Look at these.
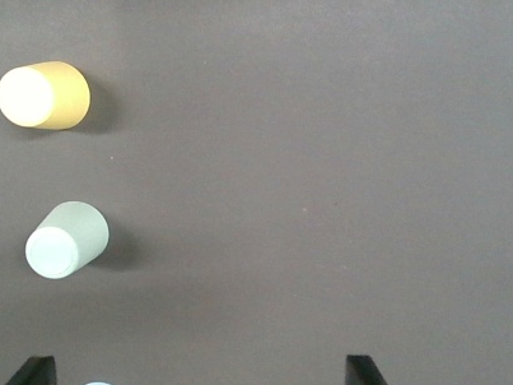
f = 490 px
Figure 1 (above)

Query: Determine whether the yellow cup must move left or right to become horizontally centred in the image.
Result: right
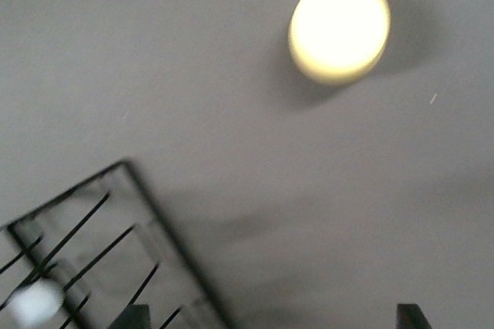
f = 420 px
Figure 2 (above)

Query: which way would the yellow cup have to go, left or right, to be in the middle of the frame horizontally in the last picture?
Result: left
